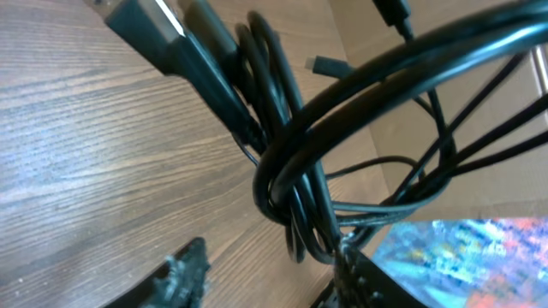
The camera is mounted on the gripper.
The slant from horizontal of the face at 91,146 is 0°.
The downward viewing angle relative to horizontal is 41°.
